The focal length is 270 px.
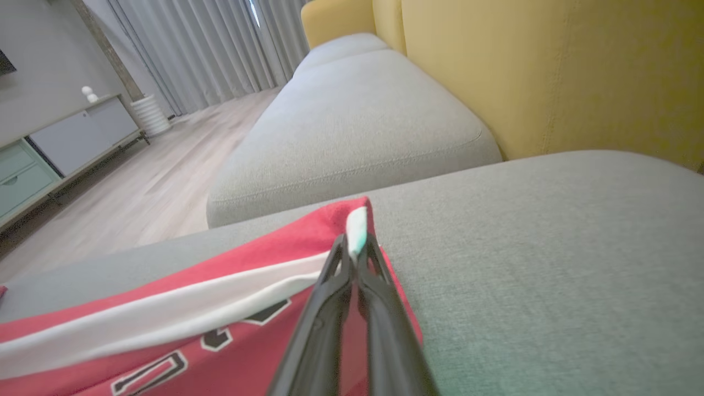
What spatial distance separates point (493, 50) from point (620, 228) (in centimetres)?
38.7

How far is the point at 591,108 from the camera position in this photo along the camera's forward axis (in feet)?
1.162

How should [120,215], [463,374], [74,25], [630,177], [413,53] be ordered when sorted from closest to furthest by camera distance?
[463,374] < [630,177] < [413,53] < [120,215] < [74,25]

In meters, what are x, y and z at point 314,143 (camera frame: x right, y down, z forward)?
(-0.072, -0.144, 0.512)

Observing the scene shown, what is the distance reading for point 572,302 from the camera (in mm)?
158

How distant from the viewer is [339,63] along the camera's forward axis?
1108 mm

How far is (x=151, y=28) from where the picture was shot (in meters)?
2.861

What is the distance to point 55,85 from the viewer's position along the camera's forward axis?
207.8 centimetres

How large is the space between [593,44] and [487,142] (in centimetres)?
17.7

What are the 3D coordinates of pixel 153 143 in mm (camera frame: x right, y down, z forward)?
(-1923, -744, 2576)

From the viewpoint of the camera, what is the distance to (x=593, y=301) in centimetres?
15.6

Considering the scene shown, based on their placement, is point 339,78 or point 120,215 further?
point 120,215

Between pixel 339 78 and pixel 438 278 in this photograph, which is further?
pixel 339 78

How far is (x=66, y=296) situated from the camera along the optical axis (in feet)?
0.958

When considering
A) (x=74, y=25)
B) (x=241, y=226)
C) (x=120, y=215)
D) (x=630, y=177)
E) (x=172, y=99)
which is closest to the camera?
(x=630, y=177)

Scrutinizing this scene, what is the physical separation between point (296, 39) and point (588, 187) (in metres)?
3.514

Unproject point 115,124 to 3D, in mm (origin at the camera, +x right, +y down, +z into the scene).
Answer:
(-2022, -817, 2243)

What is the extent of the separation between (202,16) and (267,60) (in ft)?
2.519

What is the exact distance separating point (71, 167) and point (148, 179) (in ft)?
2.069

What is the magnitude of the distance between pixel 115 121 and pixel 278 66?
5.776 ft

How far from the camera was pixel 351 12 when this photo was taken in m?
2.162

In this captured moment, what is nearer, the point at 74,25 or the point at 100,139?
the point at 100,139

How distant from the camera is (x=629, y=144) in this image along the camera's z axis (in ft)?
1.248
